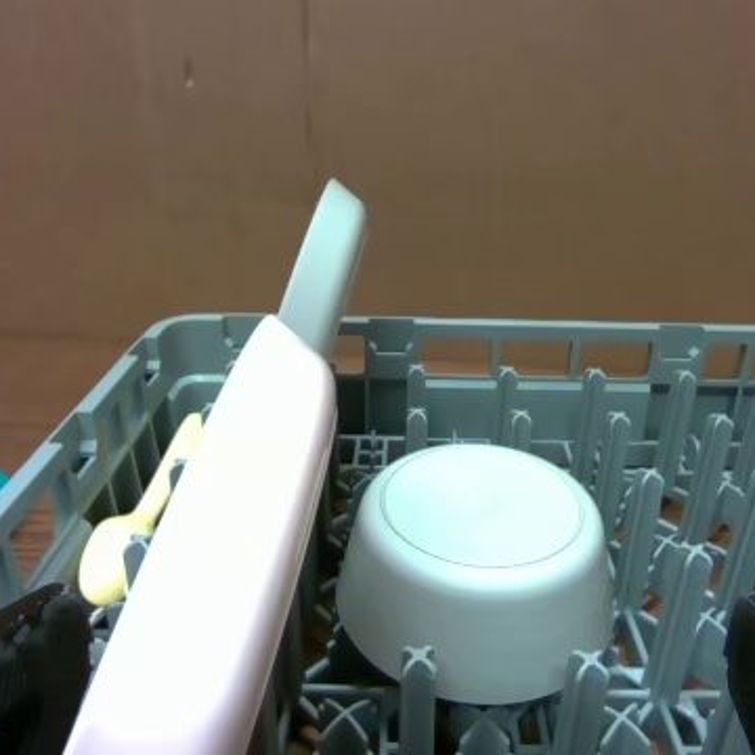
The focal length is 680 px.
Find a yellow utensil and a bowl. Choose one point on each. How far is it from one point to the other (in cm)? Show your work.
Yellow utensil: pixel (103, 579), depth: about 30.7 cm
Bowl: pixel (477, 577), depth: about 23.8 cm
Offset in the image plane: about 16.3 cm
Depth offset = 30.7 - 23.8 = 6.9 cm
Total distance = sqrt(offset in the image plane^2 + depth offset^2) = sqrt(16.3^2 + 6.9^2) = 17.7 cm
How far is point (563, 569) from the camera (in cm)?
24.5
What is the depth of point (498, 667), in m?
0.24
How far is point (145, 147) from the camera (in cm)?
59.1
